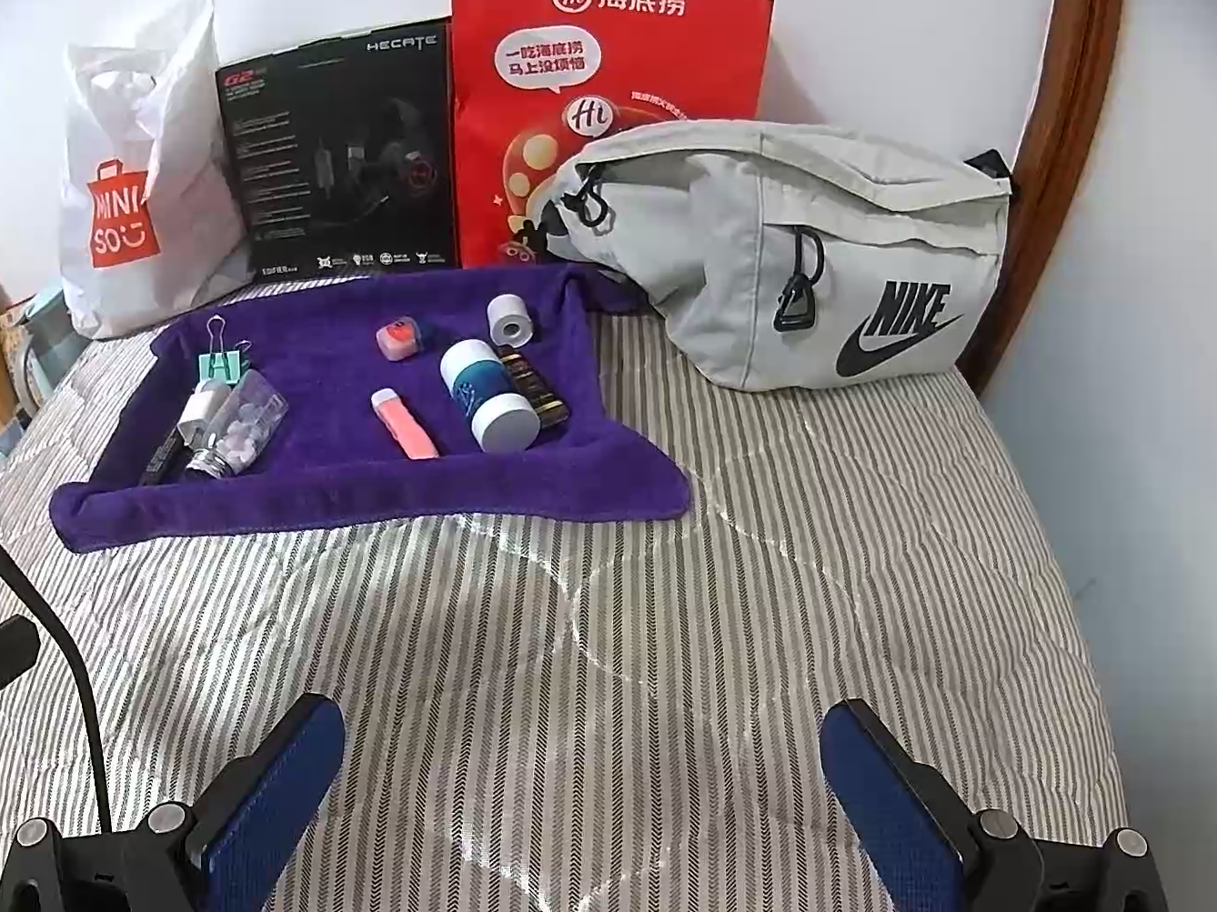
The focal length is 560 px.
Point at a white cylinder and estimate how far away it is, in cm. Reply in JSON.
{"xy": [504, 418], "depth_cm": 29.2}
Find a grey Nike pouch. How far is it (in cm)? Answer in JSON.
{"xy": [797, 254], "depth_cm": 28.3}
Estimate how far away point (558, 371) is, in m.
0.358
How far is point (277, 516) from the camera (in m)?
0.271
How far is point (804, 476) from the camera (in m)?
0.326
